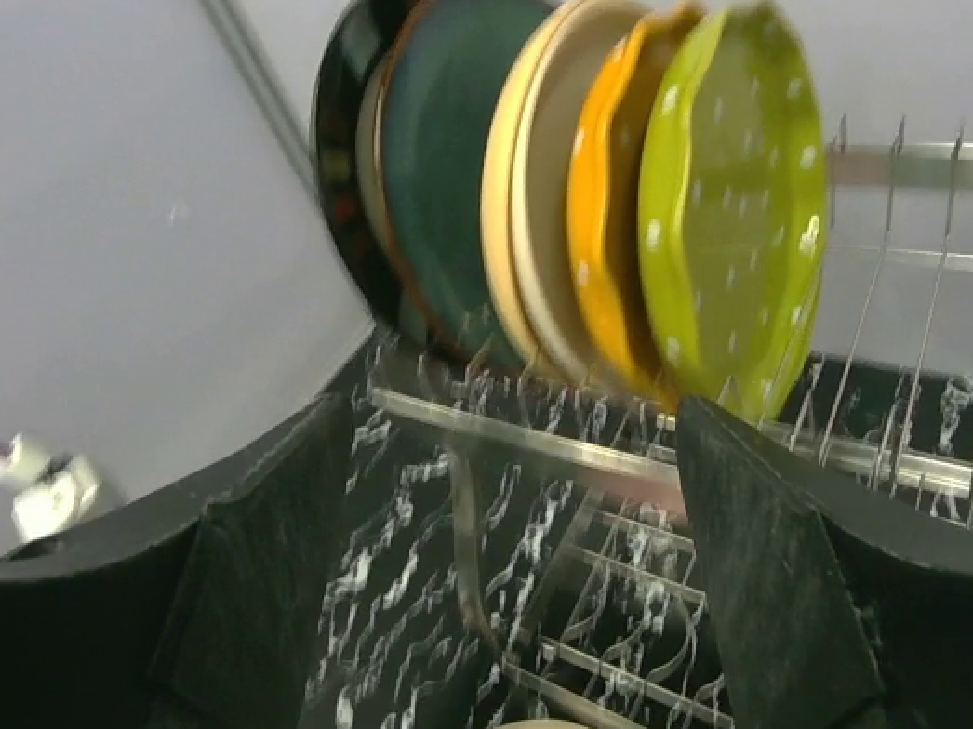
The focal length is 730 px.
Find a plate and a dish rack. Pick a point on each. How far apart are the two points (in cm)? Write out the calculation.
Plate: pixel (614, 118), depth ≈ 28.3 cm
Dish rack: pixel (655, 698), depth ≈ 57.7 cm
Offset in the image plane ≈ 38.8 cm
Depth offset = 57.7 − 28.3 = 29.4 cm
Straight-line distance = √(offset in the image plane² + depth offset²) = √(38.8² + 29.4²) = 48.7 cm
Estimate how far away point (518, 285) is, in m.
0.309
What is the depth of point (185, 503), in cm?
8.9
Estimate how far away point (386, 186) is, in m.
0.319
